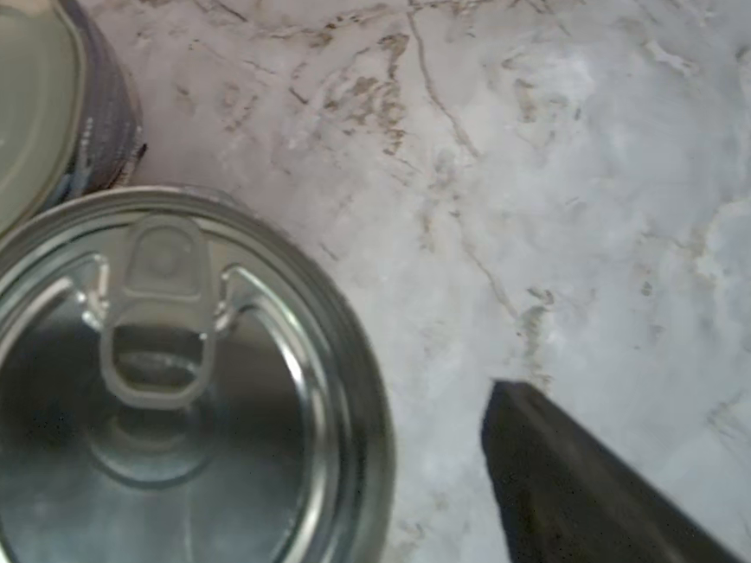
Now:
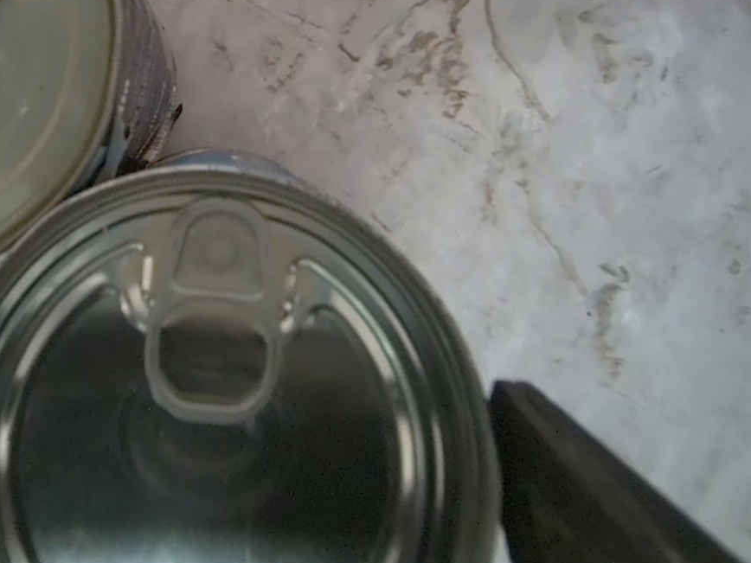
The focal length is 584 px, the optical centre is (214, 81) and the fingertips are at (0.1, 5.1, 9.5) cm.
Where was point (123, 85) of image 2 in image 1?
[86, 121]
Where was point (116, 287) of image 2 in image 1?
[76, 292]
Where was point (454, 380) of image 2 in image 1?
[360, 368]
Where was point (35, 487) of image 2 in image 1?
[3, 469]
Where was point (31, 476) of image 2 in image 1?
[0, 460]
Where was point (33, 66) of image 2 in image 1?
[10, 105]
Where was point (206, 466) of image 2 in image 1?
[151, 450]
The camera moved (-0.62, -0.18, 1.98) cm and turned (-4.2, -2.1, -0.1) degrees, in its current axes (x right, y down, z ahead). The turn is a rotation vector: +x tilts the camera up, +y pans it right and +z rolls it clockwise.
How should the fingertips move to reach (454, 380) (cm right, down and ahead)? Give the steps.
Same point in image 1: (360, 368)
Lens distortion: small
With the camera's turn undone = (360, 368) rotated by (4.2, 2.1, 0.1) degrees = (377, 319)
Shift in x = 377 - 454 = -77 px
Pixels from centre = 377 - 214 = 163 px
Depth = (focal length · move right - pixels from centre · move ahead) / shift = (584 · (-0.62) - 163 · 1.98) / (-77) = (-362.08 - 322.74) / (-77) = -684.82 / (-77) = 8.9 cm
Right of the camera ≈ 3.7 cm
Down from the camera ≈ 4.2 cm
Offset = (right, down, depth) - fingertips = (3.7, 4.2, 8.9) - (0.1, 5.1, 9.5) = (3.6, -0.9, -0.6) cm
Between the fingers? maybe
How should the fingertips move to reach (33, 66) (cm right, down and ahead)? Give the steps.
Same point in image 1: (10, 105)
Lens distortion: small
With the camera's turn undone = (10, 105) rotated by (4.2, 2.1, 0.1) degrees = (34, 62)
Shift in y = 62 - 66 = -4 px, too small to triangulate
Depth by eye ≈ 9.5 cm
Right of the camera = (x - centre x) · depth / focal length = (33 - 214) · 9.5 / 584 = -2.9 cm
Down from the camera = (y - centre y) · depth / focal length = (66 - 81) · 9.5 / 584 = -0.2 cm
Offset = (right, down, depth) - fingertips = (-2.9, -0.2, 9.5) - (0.1, 5.1, 9.5) = (-3.0, -5.3, 0.0) cm
Between the fingers? no
